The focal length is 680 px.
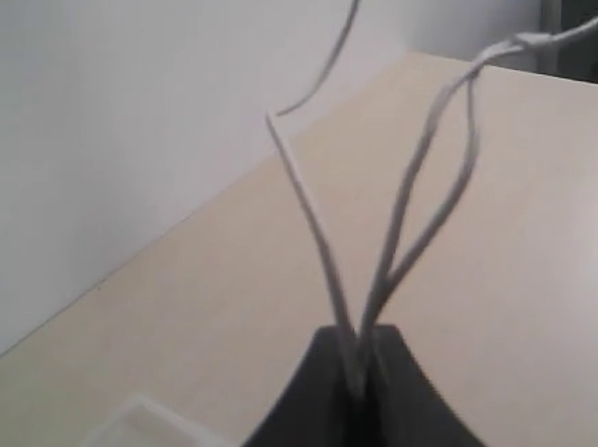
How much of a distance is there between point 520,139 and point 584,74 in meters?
1.84

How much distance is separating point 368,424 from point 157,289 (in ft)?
2.22

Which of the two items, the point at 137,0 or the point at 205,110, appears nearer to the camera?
the point at 137,0

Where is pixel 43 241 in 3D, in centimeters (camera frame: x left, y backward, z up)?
(25.6, -71.0, -1.7)

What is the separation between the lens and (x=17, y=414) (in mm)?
649

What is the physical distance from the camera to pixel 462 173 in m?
0.81

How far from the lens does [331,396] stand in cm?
9.1

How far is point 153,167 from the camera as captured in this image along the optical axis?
2.583 feet

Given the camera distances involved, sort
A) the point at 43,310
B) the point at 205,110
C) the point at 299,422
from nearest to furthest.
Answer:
the point at 299,422 < the point at 43,310 < the point at 205,110

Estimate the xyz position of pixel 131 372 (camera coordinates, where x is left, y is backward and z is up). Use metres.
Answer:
(0.157, -0.666, -0.140)

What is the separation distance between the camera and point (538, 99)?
0.94 meters

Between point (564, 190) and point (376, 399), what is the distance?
2.438 feet

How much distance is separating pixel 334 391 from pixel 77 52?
64.4 cm

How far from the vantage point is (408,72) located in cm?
106.9

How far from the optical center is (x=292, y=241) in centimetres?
78.0

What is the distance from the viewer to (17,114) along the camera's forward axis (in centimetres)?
64.4

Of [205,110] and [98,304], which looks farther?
[205,110]

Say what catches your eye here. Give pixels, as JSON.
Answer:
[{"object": "cable", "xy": [442, 171]}]
